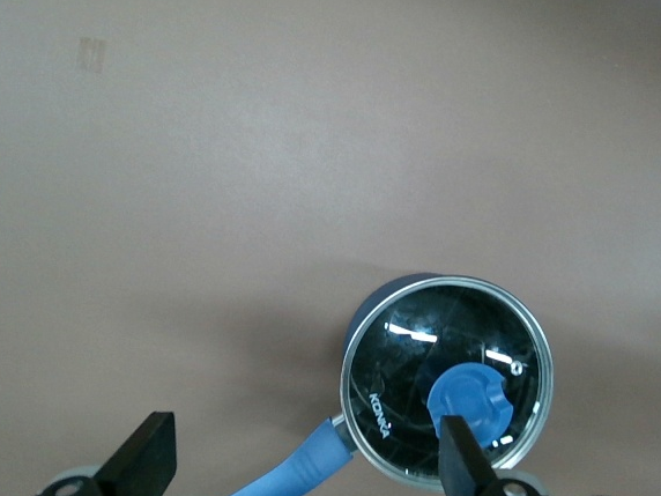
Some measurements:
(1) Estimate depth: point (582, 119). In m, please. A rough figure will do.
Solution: around 0.43 meters
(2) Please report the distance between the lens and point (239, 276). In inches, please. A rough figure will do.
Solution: around 17 inches
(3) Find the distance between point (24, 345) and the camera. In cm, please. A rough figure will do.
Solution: around 41 centimeters
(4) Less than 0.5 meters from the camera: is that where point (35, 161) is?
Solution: yes
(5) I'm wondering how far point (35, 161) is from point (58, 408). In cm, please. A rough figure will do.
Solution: around 23 centimeters
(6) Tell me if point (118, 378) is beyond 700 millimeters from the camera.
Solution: no
